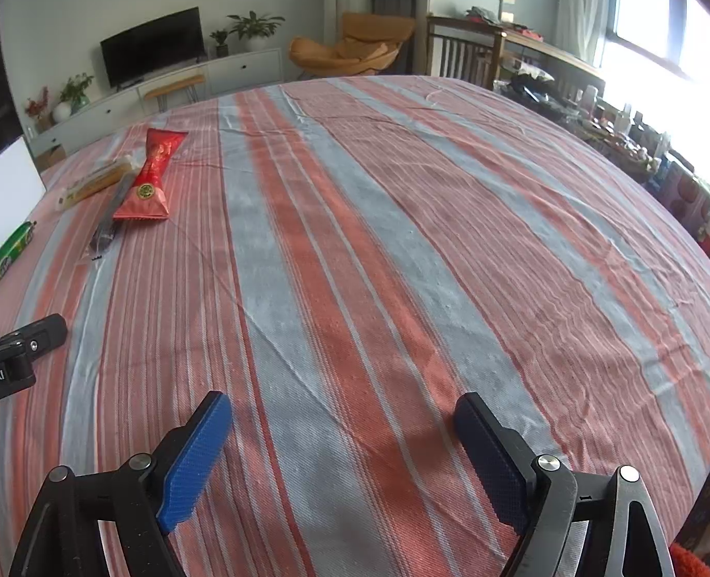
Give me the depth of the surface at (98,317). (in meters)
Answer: About 0.142 meters.
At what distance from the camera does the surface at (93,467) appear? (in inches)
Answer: About 3.4 inches.
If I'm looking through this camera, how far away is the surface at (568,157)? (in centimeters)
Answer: About 31.9 centimeters.
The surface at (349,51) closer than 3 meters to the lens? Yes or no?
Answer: Yes.
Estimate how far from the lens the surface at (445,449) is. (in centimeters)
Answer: About 10.6 centimeters.
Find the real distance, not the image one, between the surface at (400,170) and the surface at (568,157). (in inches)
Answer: About 10.3 inches.
